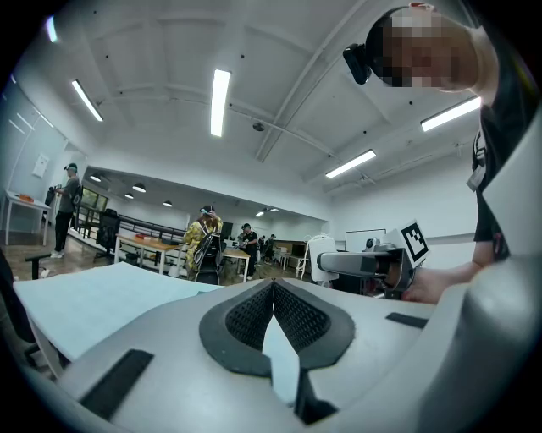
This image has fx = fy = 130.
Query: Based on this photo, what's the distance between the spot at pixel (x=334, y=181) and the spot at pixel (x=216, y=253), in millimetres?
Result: approximately 3903mm
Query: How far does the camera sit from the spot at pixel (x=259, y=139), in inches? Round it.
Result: approximately 117in
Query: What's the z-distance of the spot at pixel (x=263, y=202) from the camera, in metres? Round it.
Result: approximately 3.49m
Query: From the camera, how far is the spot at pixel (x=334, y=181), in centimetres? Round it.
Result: approximately 382cm
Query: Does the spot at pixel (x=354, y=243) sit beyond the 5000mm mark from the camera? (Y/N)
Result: N
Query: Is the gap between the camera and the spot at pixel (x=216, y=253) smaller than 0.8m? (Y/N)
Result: N
